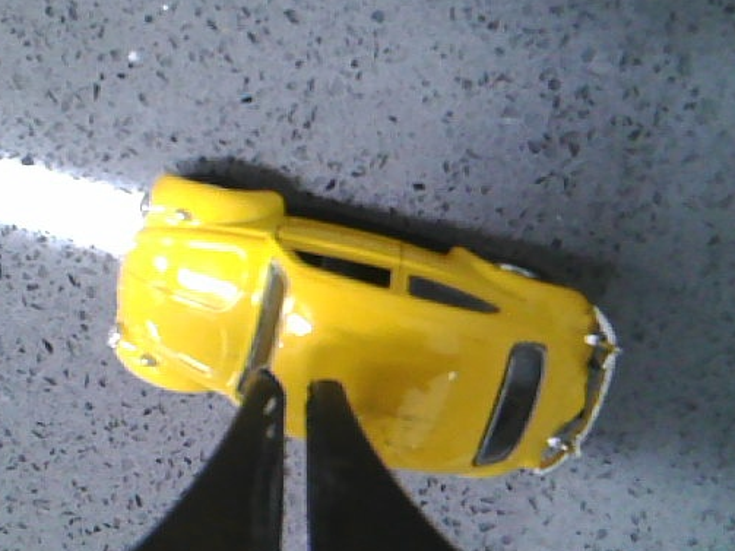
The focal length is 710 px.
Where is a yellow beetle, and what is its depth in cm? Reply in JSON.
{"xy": [474, 364], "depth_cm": 13.5}
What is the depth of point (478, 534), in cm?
17.5
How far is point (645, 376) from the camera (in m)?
0.16
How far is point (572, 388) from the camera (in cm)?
14.5
